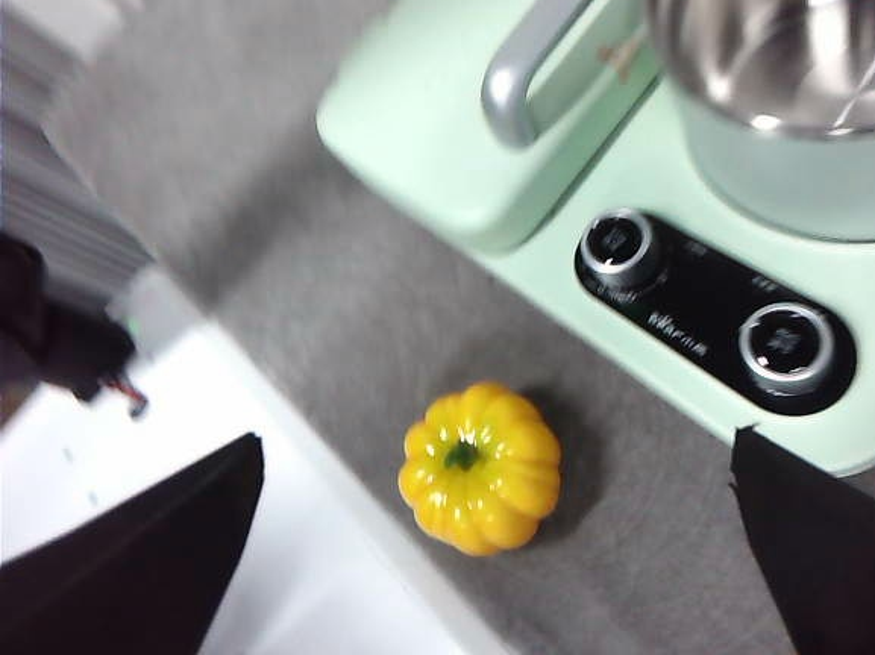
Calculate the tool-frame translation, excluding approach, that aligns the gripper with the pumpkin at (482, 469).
The gripper should go 0.007 metres left and 0.122 metres down.
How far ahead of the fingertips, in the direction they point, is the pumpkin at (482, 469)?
Estimated 0.163 metres.
